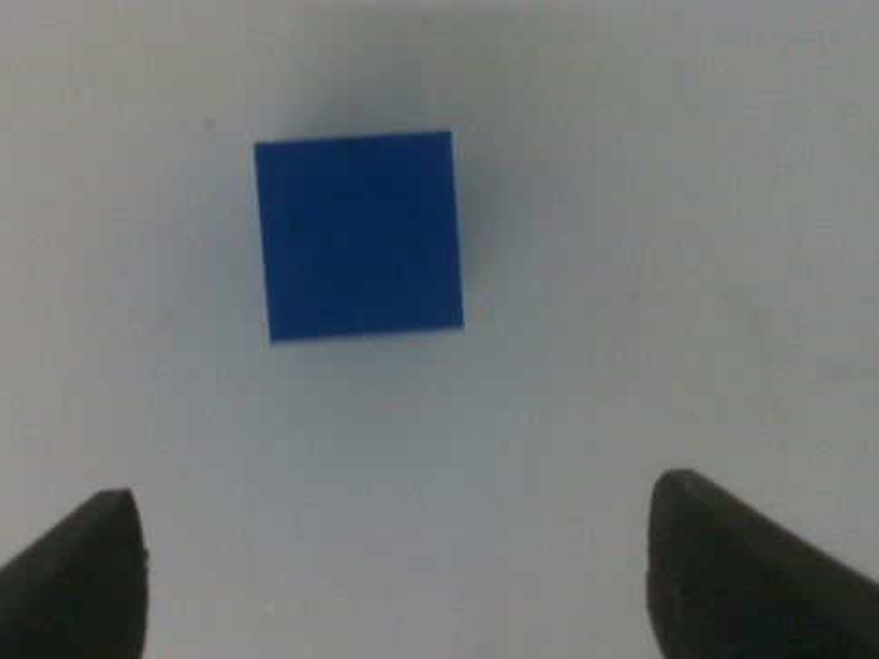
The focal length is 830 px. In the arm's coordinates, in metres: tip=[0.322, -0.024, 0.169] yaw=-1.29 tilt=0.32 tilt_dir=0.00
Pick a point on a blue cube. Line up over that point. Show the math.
Blue cube: pixel (359, 218)
Where the gripper would land: (351, 403)
Offset right in the image ≈ 0.001 m
Offset up in the image ≈ 0.054 m
Image right, in the arm's axes = (cos(yaw), sin(yaw)) = (cos(-1.29), sin(-1.29)) = (0.277, -0.961)
Image up, in the arm's axes = (-sin(yaw), cos(yaw)) = (0.961, 0.277)
Move = offset right × image right + offset up × image up = 0.001 × (0.277, -0.961) + 0.054 × (0.961, 0.277) = (0.052, 0.014) m
Goal = tip + move = (0.322, -0.024) + (0.052, 0.014) = (0.374, -0.010) m
Length of the move = √(0.052² + 0.014²) = 0.054 m
Lined up before moving (within 0.02 m)? 0.054 ≥ 0.02, so no
